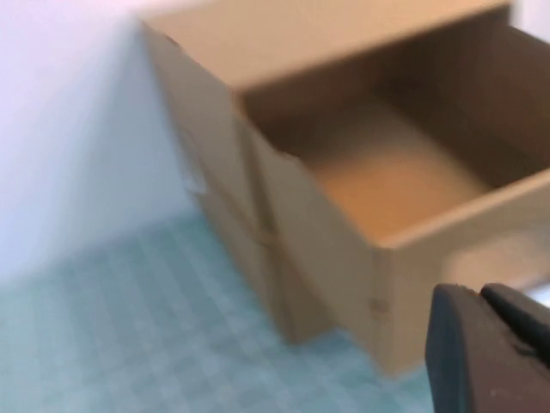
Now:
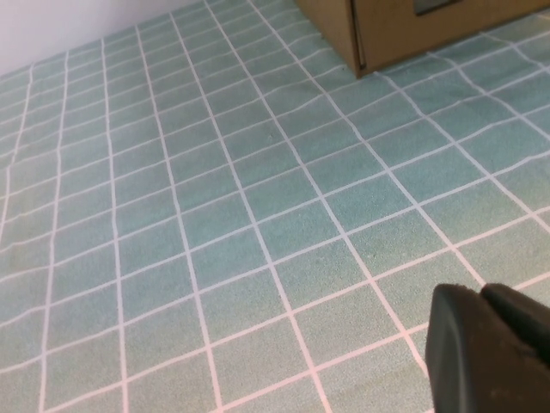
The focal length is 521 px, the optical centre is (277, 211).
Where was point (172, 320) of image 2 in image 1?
out of view
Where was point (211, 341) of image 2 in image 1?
out of view
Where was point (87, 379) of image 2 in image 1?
out of view
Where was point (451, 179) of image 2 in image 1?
out of view
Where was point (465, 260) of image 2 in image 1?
out of view
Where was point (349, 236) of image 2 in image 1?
out of view
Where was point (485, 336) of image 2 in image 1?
on the gripper
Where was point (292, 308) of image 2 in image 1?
out of view
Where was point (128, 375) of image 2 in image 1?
out of view
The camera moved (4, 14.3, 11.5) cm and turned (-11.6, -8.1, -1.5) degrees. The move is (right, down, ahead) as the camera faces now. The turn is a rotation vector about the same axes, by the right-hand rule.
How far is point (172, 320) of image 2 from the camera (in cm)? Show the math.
In image 1: out of view, so can't triangulate
Depth by eye: about 33.0 cm
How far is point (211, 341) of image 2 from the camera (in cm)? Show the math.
In image 1: out of view, so can't triangulate
Depth by eye: about 30.9 cm
